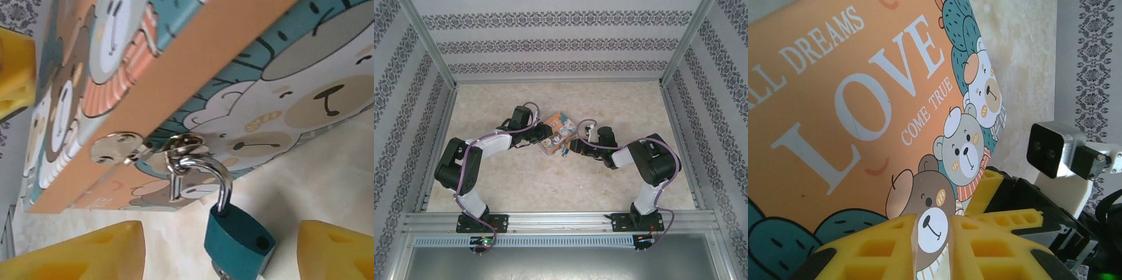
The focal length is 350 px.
the hasp seen at [126, 147] lateral offset from the fingertips: 0.028 m to the left
the padlock seen at [241, 244] lateral displacement from the fingertips: 0.007 m to the right
left/right shift for the tin seen at [325, 24]: 0.021 m to the right
vertical fingertip jog to the padlock seen at [241, 244] in wrist frame: 0.018 m down
gripper-frame up/down to the hasp seen at [126, 147]: 0.018 m up
depth to the hasp seen at [126, 147]: 0.101 m
